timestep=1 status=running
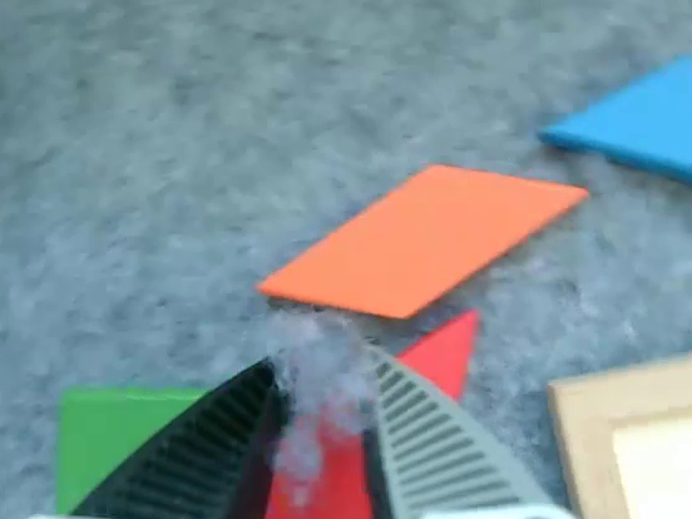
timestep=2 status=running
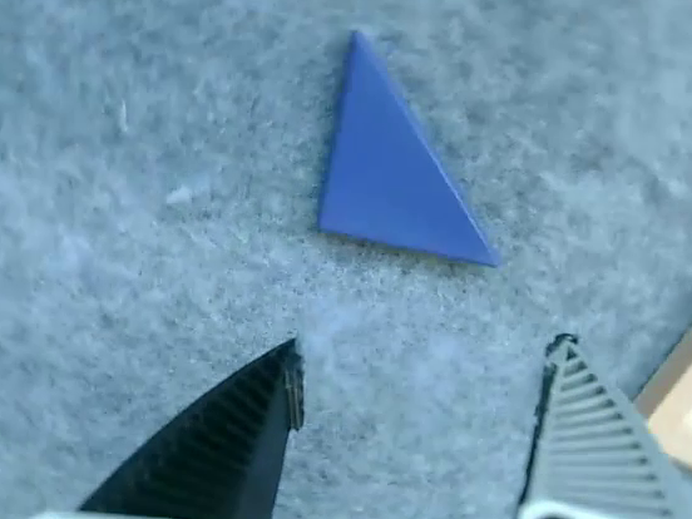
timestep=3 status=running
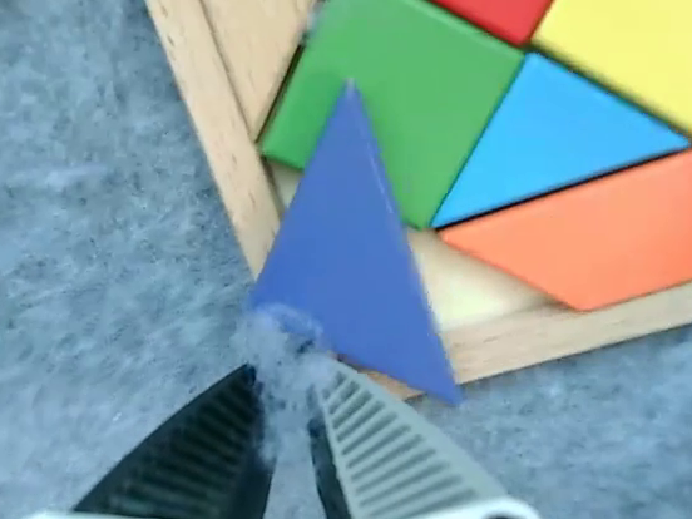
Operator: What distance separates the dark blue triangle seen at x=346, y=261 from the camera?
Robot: 105 millimetres
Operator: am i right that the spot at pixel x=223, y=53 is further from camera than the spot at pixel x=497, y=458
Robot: no
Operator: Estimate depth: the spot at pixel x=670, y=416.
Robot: 135 millimetres
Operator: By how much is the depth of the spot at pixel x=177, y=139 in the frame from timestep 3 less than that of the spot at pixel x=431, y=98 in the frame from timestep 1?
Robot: 22 millimetres
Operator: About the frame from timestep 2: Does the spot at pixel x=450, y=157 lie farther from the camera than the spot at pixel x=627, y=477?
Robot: yes
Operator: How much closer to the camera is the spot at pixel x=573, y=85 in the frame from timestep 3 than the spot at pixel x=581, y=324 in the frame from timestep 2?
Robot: 57 millimetres
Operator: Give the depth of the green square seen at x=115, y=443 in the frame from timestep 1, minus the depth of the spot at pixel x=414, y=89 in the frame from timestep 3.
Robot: 23 millimetres
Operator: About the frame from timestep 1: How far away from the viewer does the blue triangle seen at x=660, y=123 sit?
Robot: 122 millimetres
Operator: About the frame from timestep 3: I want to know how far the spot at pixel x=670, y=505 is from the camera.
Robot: 142 millimetres
